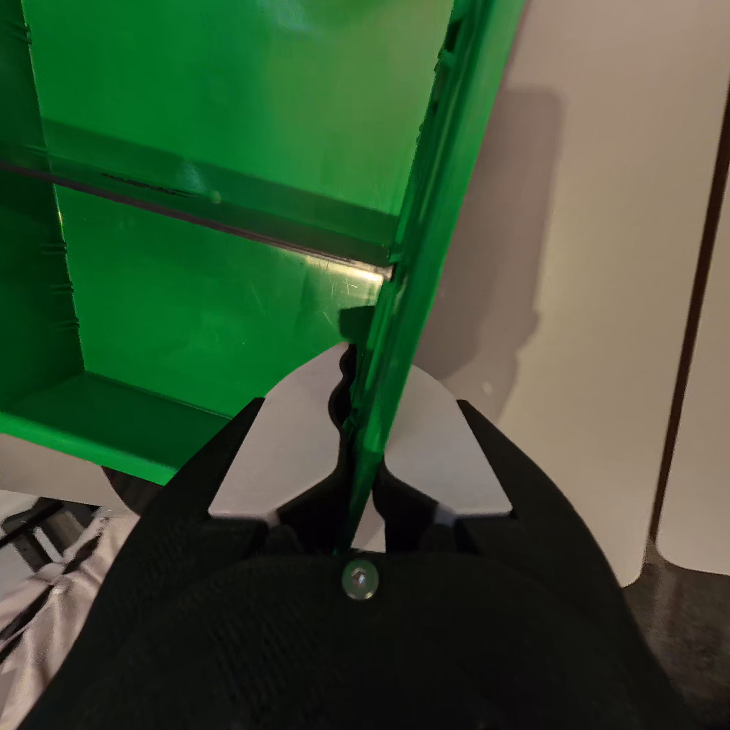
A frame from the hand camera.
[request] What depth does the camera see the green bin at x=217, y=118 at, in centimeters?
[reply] 13.8 cm
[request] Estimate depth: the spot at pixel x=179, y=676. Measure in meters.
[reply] 0.040 m
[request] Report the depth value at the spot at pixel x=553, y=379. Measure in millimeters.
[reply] 172 mm
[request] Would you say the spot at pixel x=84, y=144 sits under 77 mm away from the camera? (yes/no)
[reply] no
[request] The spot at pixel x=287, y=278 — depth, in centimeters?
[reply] 16.2 cm
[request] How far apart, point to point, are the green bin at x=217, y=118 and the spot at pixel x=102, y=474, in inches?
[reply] 16.7 in
